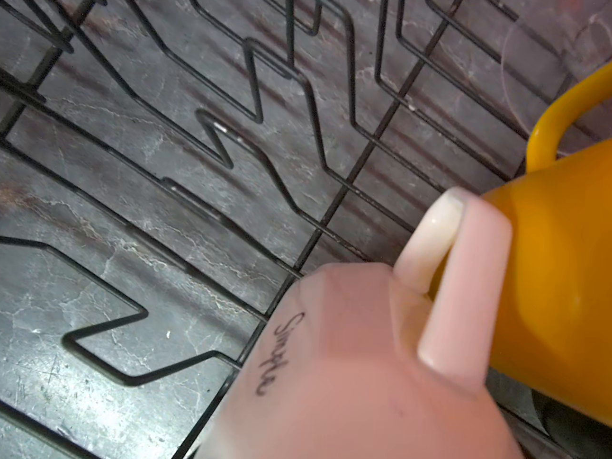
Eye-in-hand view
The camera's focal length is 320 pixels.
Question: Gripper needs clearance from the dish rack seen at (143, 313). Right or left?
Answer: Right

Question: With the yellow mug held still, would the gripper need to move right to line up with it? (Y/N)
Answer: Y

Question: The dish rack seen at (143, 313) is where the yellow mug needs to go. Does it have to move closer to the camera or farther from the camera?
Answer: Farther

